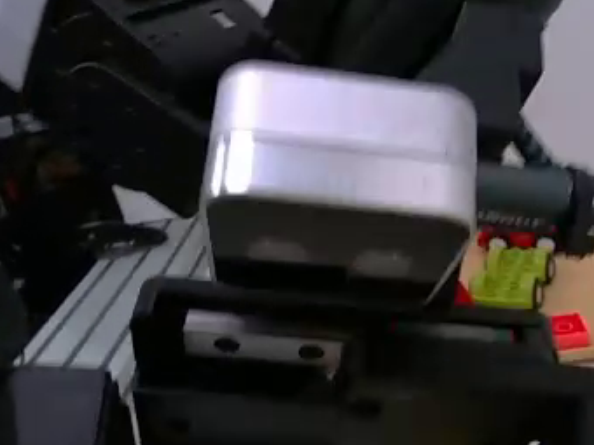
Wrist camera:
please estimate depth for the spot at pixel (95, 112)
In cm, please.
Approx. 23.1 centimetres
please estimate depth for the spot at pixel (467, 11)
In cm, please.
Approx. 17.3 centimetres
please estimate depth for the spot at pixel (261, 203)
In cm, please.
Approx. 10.5 centimetres
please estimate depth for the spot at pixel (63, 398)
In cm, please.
Approx. 13.6 centimetres
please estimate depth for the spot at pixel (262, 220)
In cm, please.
Approx. 11.0 centimetres
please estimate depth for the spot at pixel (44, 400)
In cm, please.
Approx. 13.6 centimetres
